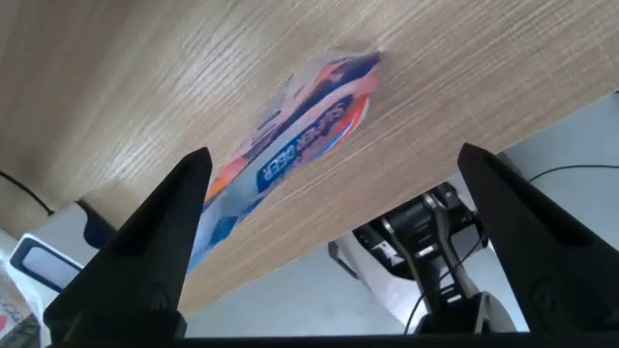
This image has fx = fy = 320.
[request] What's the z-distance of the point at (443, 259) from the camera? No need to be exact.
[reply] ~86 cm
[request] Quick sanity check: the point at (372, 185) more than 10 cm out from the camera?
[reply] Yes
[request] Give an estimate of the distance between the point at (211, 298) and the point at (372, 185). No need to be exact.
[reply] ~28 cm
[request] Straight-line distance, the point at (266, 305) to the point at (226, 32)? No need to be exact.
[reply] ~153 cm
